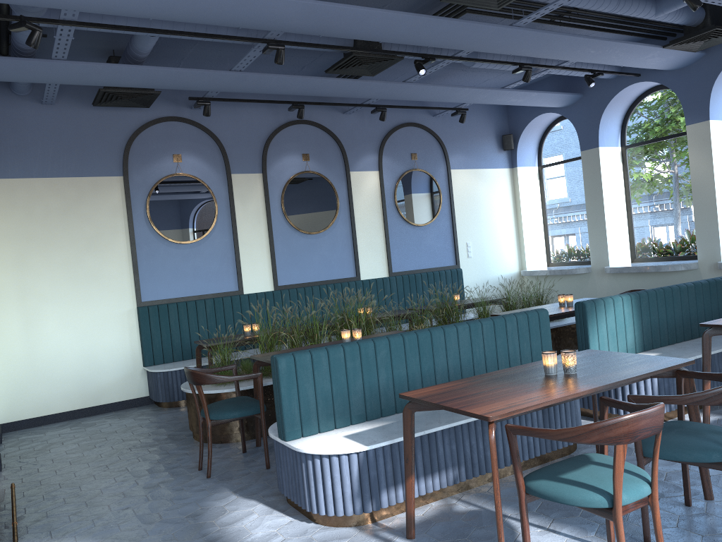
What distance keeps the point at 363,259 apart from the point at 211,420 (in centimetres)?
463

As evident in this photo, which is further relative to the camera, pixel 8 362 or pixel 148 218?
pixel 148 218

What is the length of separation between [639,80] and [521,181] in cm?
252

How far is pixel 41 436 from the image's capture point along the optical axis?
20.6 ft

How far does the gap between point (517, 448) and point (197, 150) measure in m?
6.17

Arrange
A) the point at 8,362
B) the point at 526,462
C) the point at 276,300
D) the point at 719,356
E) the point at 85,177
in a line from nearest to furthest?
the point at 526,462
the point at 719,356
the point at 8,362
the point at 85,177
the point at 276,300

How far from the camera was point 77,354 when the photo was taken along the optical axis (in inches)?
274

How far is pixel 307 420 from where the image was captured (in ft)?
12.1

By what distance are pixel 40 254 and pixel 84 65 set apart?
226 centimetres

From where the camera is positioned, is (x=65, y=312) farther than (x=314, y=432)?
Yes

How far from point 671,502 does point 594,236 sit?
6.15 m

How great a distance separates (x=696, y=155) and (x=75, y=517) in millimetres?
7530

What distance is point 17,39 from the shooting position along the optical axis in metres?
5.32

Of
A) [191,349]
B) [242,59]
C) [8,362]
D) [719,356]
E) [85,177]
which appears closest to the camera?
[719,356]

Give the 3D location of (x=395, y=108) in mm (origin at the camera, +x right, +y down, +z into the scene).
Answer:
(513, -2388, 9189)

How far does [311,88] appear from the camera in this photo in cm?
697

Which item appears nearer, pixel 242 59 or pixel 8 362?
pixel 242 59

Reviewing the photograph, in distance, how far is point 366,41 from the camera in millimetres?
6360

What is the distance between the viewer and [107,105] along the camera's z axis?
6916mm

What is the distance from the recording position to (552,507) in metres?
3.43

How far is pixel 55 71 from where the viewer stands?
5.64 m

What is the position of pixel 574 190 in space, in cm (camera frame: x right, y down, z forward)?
(337, -126, 987)

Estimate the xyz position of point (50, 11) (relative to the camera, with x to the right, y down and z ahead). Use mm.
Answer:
(-2468, -2059, 4969)
